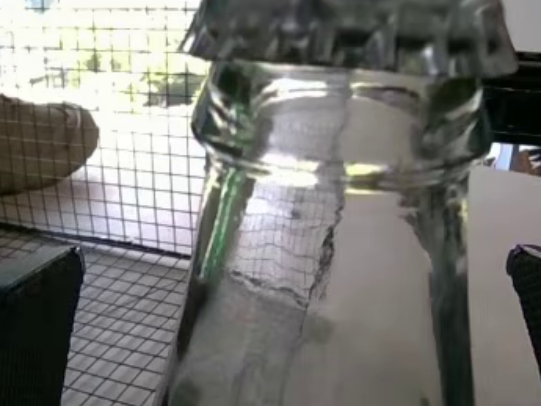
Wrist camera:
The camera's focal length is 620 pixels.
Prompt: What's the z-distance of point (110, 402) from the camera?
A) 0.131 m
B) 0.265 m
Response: B)

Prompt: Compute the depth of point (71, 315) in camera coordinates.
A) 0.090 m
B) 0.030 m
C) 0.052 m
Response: A)

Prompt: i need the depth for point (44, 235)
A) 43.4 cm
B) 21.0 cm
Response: A)

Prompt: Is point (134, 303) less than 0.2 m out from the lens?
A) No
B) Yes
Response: A)

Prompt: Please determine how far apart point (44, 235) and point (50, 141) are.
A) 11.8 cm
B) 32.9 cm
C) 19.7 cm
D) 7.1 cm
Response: A)

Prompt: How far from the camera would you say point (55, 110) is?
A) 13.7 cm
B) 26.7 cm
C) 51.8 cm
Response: C)

